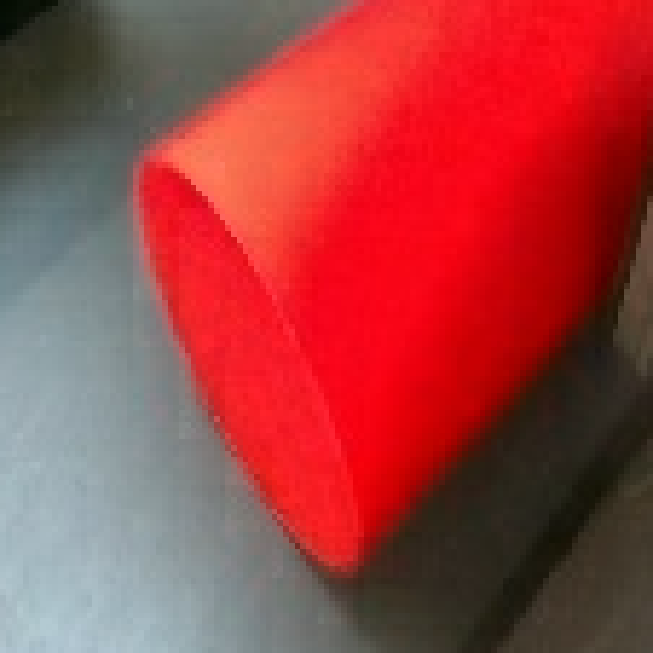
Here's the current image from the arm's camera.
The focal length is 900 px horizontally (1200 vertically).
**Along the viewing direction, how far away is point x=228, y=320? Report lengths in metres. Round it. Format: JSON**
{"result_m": 0.12}

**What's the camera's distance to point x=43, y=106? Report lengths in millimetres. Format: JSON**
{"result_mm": 181}

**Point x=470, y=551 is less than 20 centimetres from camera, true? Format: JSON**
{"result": true}

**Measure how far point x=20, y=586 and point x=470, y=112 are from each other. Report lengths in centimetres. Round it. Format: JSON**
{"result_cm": 8}

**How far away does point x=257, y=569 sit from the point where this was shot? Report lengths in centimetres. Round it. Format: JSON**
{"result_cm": 14}

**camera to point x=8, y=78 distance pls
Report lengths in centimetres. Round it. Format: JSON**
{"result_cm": 18}

